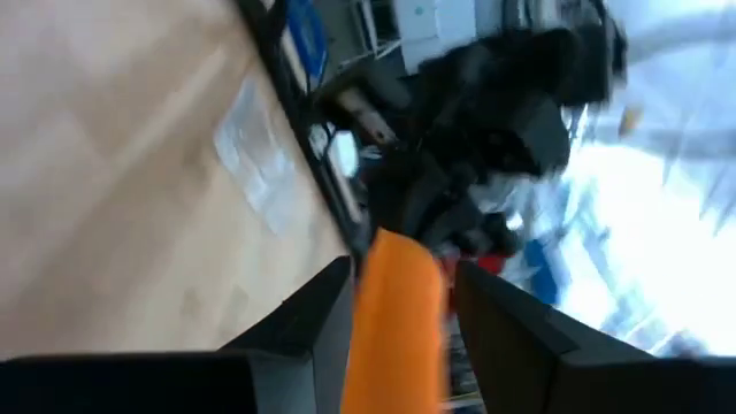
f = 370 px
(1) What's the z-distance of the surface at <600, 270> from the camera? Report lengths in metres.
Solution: 3.775 metres
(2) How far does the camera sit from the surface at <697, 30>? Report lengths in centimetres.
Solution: 310.0 centimetres
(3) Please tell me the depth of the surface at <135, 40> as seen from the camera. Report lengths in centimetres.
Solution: 31.2 centimetres
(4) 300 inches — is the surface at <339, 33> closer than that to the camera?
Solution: yes
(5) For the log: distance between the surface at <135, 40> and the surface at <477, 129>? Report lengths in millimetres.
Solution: 294 millimetres
